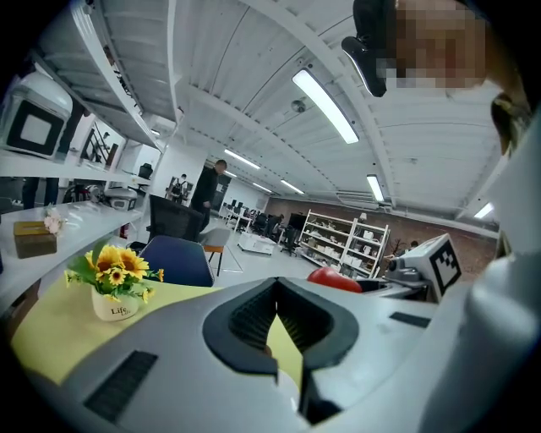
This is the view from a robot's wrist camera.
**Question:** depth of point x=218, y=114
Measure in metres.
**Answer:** About 2.41 m.

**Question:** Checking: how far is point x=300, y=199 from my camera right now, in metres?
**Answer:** About 5.34 m from the camera.

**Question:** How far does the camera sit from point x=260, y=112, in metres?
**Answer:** The depth is 2.08 m.

